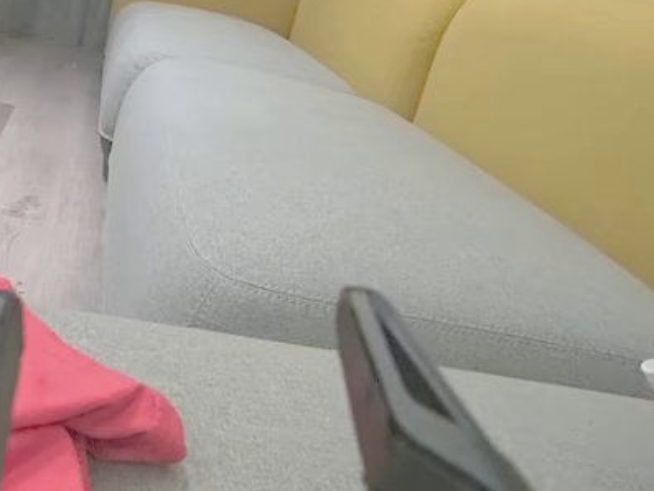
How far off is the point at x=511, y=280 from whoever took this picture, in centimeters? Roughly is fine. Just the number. 78
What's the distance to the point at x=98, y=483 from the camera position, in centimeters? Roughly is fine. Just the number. 28
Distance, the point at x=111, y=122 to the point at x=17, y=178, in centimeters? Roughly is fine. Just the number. 26
